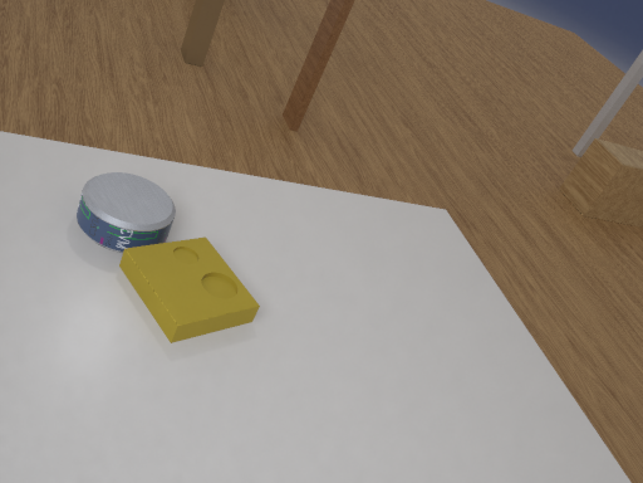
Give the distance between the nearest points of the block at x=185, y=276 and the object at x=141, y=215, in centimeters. 0.7
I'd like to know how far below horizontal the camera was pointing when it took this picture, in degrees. 32
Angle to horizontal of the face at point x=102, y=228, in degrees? 90
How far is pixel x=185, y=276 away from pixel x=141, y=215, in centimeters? 7.0
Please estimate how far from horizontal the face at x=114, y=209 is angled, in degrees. 1
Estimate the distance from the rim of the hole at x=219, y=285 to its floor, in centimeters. 0.5
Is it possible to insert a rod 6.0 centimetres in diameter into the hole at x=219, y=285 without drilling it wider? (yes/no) No.
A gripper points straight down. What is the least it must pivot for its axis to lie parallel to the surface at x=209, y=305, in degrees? 90
